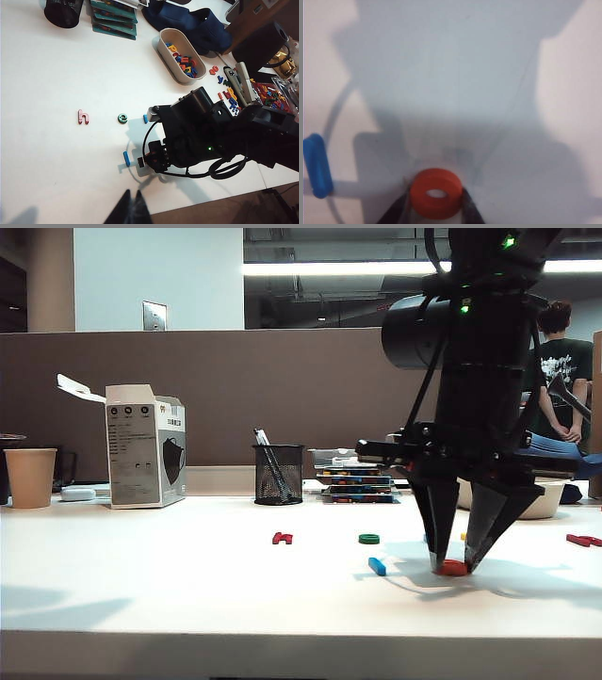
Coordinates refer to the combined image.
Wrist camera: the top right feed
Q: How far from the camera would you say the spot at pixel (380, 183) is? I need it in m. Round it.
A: It's 0.10 metres away.
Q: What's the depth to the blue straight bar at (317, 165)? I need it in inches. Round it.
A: Close to 4 inches.
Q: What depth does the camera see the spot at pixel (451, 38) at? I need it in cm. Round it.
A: About 8 centimetres.
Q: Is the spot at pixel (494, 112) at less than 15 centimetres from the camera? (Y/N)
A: Y
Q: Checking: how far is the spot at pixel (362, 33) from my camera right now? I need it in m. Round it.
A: Roughly 0.08 metres from the viewpoint.
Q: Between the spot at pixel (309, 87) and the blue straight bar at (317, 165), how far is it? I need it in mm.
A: Looks like 35 millimetres.
